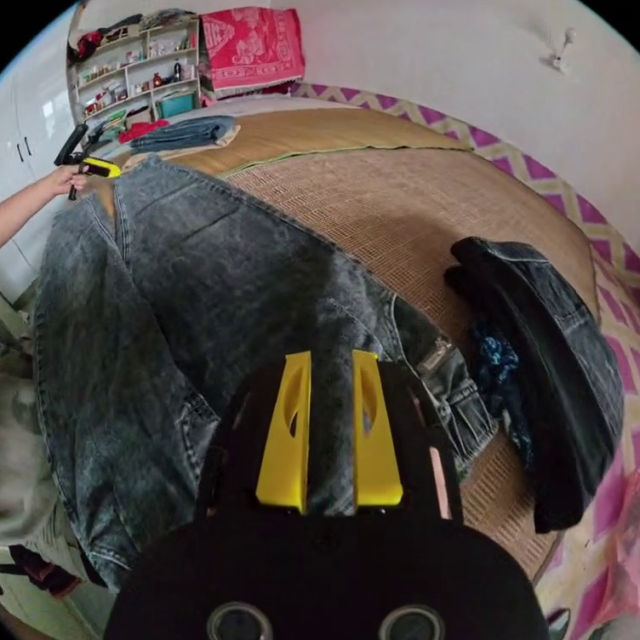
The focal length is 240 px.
Depth-wise, of the spot at (457, 198) and the woven mat at (399, 213), the nearer is the woven mat at (399, 213).
The scene depth at the dark garment at (544, 348) is 21.2 cm.
Out of the spot at (542, 271) and the spot at (550, 358), the one further from the camera is the spot at (542, 271).
The vector from the spot at (419, 268) to the woven mat at (399, 213) has a length of 17.5 cm.
Measured from the camera, the closer of the spot at (483, 475) and the spot at (419, 268) is the spot at (483, 475).
As far as I can tell, the spot at (340, 317) is 25.5 cm from the camera.
